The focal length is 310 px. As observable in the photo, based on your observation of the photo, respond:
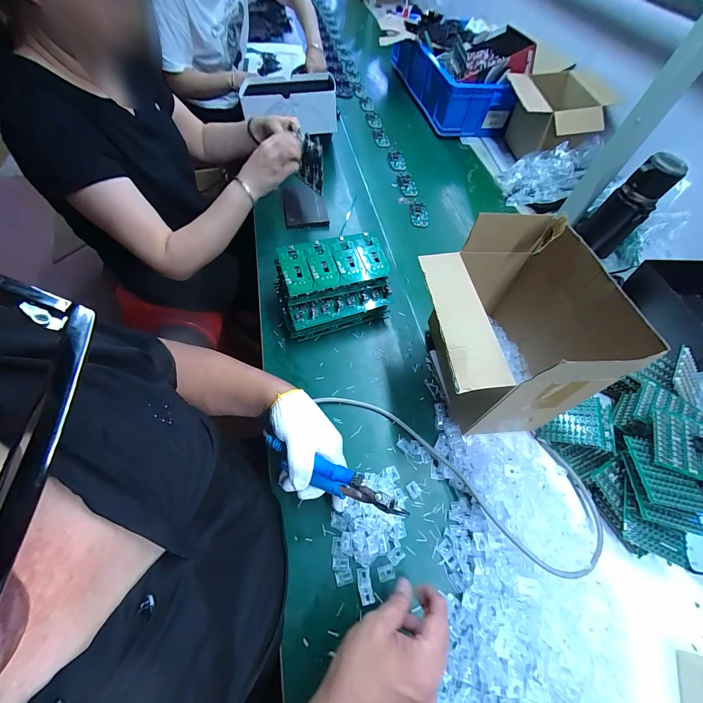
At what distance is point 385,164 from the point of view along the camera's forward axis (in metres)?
0.88

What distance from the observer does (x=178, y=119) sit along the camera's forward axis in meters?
0.72

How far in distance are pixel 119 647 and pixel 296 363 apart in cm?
39.5

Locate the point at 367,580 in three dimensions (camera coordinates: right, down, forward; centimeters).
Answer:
(2.1, 28.9, 39.0)

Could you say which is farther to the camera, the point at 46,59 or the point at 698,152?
the point at 698,152

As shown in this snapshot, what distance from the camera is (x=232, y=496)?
33.7 centimetres

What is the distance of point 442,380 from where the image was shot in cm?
53.0

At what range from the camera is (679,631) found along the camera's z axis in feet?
1.25

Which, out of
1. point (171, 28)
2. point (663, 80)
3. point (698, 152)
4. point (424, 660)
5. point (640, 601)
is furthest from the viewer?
point (171, 28)

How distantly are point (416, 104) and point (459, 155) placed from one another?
0.704 feet

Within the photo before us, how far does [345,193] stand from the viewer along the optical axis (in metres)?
0.77

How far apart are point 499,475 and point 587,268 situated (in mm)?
297

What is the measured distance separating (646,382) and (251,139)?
89.9cm

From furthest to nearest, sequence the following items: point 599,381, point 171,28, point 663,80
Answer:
1. point 171,28
2. point 663,80
3. point 599,381

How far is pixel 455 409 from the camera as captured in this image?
50.5 centimetres

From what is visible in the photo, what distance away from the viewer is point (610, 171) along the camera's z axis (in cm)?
63.6

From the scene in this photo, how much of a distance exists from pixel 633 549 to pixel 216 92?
1.41 meters

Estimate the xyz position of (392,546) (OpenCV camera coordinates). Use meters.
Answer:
(0.054, 0.257, 0.408)

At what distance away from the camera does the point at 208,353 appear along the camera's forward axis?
0.45 metres

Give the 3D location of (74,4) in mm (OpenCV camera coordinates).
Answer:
(-380, -475, 423)

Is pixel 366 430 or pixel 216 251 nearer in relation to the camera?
pixel 366 430

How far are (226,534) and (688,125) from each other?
0.99 m

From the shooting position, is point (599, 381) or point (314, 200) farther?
point (314, 200)
